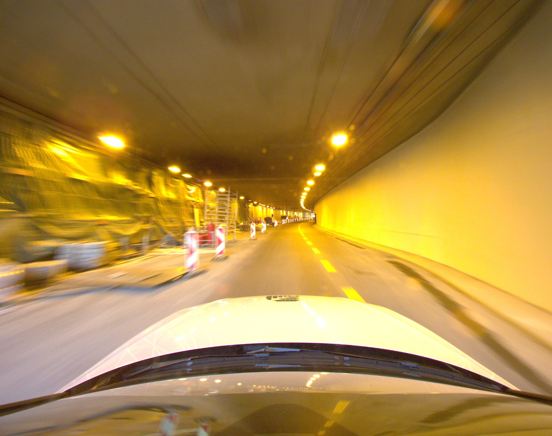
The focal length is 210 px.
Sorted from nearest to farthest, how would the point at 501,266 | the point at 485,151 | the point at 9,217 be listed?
the point at 501,266 < the point at 485,151 < the point at 9,217

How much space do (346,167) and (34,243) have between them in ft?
42.6

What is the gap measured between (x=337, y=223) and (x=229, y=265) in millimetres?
15009

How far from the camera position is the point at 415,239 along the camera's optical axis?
7.67 metres

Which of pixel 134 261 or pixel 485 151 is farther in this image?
pixel 134 261

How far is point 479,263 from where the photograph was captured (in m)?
4.53

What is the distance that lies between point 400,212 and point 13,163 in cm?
1231

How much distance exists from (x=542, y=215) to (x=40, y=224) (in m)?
10.8

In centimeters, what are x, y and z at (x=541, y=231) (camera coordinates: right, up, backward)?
(384, -22, -303)

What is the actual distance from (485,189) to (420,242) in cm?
354

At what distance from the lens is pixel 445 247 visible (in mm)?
5962

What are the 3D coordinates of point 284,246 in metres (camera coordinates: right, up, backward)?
(0.25, -1.54, -10.71)

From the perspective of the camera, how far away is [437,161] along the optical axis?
621 centimetres

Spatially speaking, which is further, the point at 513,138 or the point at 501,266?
the point at 501,266

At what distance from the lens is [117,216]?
8578 mm

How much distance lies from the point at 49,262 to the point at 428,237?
10775mm

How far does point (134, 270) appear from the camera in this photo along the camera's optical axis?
220 inches

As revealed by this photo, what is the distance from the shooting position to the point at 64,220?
6.43 m

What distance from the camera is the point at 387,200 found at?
32.1 ft

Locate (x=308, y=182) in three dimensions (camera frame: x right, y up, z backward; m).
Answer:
(2.20, 2.66, -16.04)

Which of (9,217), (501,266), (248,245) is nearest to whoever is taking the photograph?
(501,266)

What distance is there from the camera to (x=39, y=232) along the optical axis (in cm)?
571

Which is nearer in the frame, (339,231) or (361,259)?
(361,259)
